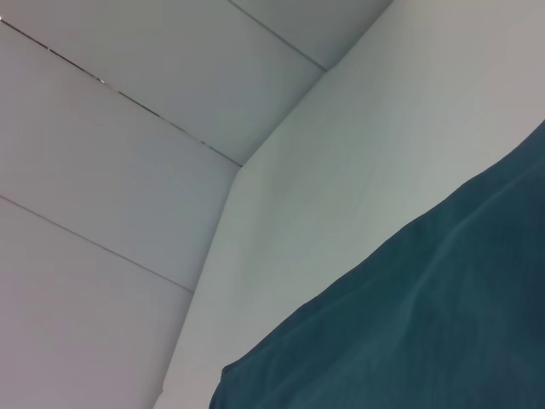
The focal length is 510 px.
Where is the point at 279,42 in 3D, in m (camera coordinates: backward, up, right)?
(-1.042, 0.331, 0.005)

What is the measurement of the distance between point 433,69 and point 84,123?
0.786 meters

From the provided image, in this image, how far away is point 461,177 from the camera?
1.519ft

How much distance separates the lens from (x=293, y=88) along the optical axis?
111.5 centimetres

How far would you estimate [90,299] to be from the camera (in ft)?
3.191

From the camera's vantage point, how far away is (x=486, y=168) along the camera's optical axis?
1.437ft

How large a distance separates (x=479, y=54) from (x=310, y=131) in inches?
16.79

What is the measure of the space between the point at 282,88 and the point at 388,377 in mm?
813

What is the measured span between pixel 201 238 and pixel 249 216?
198 mm

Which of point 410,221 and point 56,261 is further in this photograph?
point 56,261

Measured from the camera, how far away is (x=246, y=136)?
1.240 m

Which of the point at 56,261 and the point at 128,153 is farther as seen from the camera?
the point at 128,153

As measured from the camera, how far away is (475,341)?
35.4cm

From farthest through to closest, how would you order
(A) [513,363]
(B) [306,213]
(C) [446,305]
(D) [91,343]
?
(D) [91,343], (B) [306,213], (C) [446,305], (A) [513,363]

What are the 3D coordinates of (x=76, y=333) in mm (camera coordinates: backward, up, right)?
(-933, -227, -361)

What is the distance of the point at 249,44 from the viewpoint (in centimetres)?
105.8

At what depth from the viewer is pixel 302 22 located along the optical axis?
1.002m

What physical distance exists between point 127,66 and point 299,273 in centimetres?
72.0

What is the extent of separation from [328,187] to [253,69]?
0.472 m

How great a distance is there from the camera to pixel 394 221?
0.523m

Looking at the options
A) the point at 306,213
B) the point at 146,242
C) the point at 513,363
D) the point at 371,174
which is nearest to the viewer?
the point at 513,363

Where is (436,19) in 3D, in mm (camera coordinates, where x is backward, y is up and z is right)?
(-703, 253, 214)

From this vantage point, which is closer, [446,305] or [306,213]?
[446,305]
